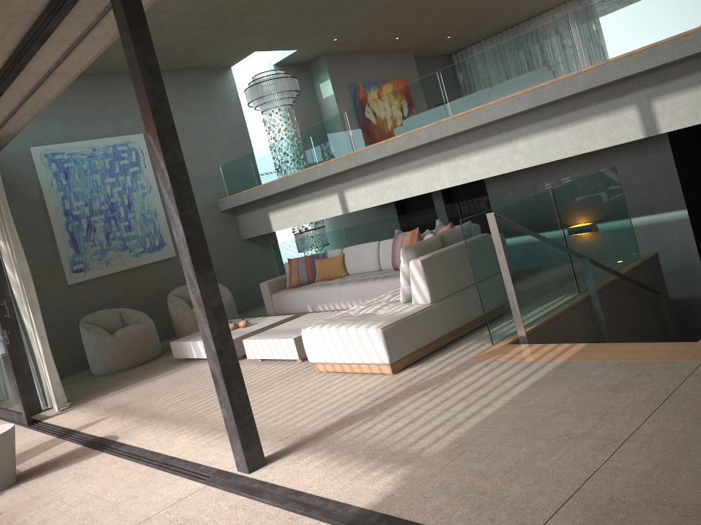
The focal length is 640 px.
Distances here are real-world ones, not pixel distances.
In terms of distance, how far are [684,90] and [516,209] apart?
1.89 meters

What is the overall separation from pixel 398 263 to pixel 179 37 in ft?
15.7

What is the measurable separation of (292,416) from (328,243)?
237 inches

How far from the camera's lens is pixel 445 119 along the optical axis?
705 centimetres

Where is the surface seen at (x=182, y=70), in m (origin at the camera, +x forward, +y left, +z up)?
(10.76, 2.89, 3.31)

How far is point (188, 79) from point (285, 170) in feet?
9.00

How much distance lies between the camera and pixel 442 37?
1345 centimetres

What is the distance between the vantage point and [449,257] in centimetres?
529

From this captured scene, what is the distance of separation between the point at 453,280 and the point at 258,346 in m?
2.19

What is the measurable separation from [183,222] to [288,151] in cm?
619

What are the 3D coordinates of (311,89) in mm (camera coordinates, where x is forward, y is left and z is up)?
(12601, 783, 3472)

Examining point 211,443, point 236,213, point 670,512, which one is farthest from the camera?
point 236,213

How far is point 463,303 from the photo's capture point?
5329mm

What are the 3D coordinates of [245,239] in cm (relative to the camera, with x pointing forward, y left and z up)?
(1125, 186, 40)

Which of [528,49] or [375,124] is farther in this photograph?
[375,124]

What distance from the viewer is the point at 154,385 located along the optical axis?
6.83 m

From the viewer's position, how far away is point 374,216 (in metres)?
11.1

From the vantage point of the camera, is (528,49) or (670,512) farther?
(528,49)

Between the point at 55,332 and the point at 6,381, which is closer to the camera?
the point at 6,381

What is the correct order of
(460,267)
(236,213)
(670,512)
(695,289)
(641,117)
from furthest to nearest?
1. (236,213)
2. (695,289)
3. (641,117)
4. (460,267)
5. (670,512)

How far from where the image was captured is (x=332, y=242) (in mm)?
10264

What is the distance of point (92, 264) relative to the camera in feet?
31.0

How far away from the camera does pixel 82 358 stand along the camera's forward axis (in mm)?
9293
